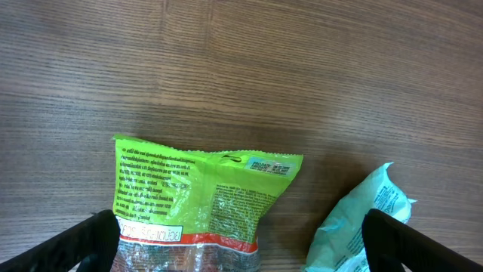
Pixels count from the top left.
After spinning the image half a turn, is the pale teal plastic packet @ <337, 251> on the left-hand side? yes
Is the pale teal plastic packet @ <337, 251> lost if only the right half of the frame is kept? no
